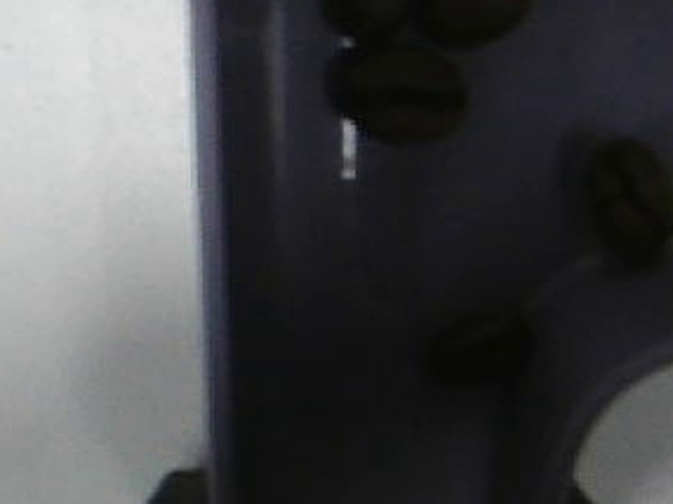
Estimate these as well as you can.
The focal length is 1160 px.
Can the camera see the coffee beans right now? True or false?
true
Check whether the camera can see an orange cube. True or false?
false
